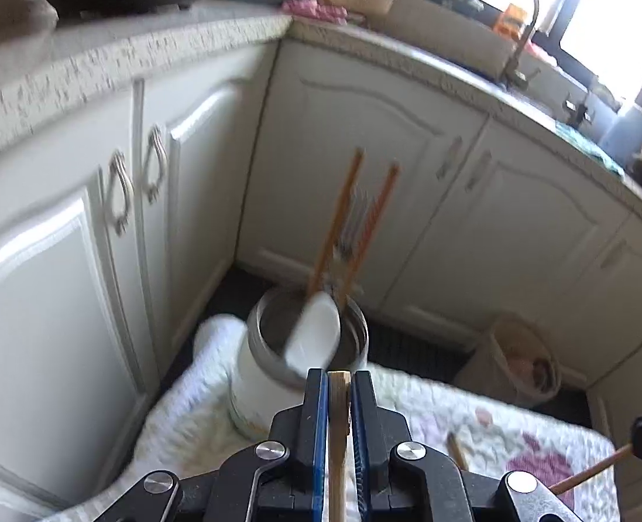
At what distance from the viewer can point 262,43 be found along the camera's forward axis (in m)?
0.572

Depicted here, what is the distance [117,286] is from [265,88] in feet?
1.694

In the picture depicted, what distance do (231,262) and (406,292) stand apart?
1.713 ft

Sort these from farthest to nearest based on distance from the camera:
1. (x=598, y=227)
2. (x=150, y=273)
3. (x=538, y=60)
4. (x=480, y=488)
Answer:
1. (x=538, y=60)
2. (x=598, y=227)
3. (x=150, y=273)
4. (x=480, y=488)

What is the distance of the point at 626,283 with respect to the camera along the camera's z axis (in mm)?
761

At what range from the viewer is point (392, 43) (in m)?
0.644

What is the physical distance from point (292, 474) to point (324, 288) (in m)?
0.205

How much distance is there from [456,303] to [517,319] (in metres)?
0.201

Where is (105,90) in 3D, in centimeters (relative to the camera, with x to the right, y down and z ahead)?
(-18.3, -15.0, 24.4)

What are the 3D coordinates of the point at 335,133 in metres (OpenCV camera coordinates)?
(0.030, -0.281, 0.764)

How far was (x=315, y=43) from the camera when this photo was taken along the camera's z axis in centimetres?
63.7

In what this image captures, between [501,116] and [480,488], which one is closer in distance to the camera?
[480,488]

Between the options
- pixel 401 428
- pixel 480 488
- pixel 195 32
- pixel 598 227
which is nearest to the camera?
pixel 480 488

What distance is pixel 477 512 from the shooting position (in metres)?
0.056

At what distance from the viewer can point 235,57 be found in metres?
0.504

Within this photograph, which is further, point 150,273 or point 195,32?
point 150,273

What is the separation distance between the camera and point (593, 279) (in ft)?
2.597

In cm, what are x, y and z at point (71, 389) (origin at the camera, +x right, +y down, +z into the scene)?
(-31.9, 15.2, 35.6)

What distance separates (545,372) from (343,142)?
32.87 inches

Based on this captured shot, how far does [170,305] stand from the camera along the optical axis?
0.660 meters

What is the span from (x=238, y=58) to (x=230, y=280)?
66.7cm

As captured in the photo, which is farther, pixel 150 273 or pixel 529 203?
pixel 529 203

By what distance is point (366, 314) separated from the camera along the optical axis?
1096 mm
